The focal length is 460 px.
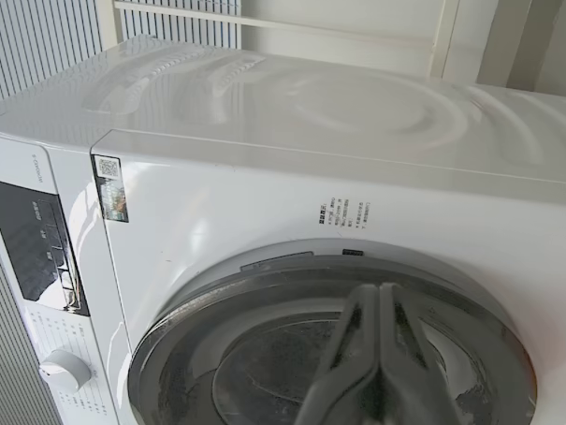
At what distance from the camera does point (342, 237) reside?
451 mm

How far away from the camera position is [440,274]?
0.432 m

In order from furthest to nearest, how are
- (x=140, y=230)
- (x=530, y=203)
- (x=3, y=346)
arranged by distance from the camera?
1. (x=3, y=346)
2. (x=140, y=230)
3. (x=530, y=203)

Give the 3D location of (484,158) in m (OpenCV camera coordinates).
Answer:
(0.215, -0.058, 0.469)

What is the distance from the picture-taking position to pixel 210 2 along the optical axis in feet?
4.089

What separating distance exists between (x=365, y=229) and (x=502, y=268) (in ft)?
0.497

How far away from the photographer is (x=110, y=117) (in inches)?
20.03

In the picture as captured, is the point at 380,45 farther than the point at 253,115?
Yes

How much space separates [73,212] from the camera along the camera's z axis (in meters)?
0.486

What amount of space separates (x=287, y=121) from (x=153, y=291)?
236 mm

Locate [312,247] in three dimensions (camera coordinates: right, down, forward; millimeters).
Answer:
(27, 35, 447)

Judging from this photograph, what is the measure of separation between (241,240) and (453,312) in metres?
0.221

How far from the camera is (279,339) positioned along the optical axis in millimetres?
546

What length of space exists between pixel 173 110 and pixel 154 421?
35.6 cm

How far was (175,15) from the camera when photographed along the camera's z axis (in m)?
1.277

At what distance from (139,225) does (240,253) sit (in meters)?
0.100

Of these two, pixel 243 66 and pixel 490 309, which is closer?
pixel 490 309

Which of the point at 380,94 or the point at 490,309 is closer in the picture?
the point at 490,309

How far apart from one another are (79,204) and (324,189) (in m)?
0.239

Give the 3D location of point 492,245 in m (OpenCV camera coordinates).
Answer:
(0.208, 0.034, 0.432)

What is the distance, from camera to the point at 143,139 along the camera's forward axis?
0.464 meters

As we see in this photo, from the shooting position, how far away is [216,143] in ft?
1.525

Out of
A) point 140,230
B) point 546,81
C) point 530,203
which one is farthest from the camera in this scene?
point 546,81
